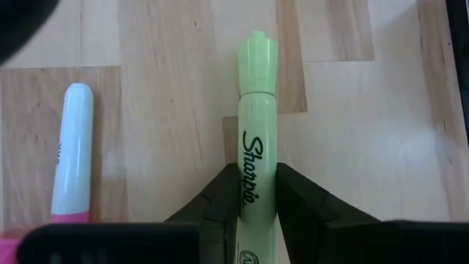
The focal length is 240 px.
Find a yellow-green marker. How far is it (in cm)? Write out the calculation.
Position in the image: (256, 132)
Edges: (237, 147), (276, 147)
Size in the image = 276 − 237 = 39 px
True size ≈ 1.4 cm
Depth = focal length × true size ÷ size in the image = 240 × 1.4 ÷ 39 = 8.6 cm
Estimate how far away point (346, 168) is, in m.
0.094
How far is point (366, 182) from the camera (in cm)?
9.5
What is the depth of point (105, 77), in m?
0.083
